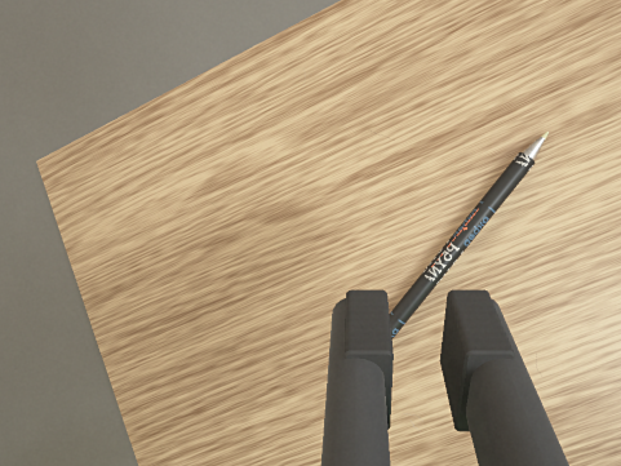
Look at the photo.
i need the depth for the pen at pixel (464, 235)
Options: 31.3 cm | 19.0 cm
19.0 cm
How far into the scene is the spot at (439, 160), counting from the camera?
Options: 30.6 cm | 13.3 cm | 8.7 cm | 20.2 cm
20.2 cm
Please determine how far apart the pen at pixel (464, 235) and the spot at (205, 39) are.
Options: 28.2 cm | 16.3 cm
16.3 cm
As seen in the photo, which lies farther from the camera: the spot at (322, 43) or the spot at (560, 196)?
Options: the spot at (322, 43) | the spot at (560, 196)
the spot at (322, 43)
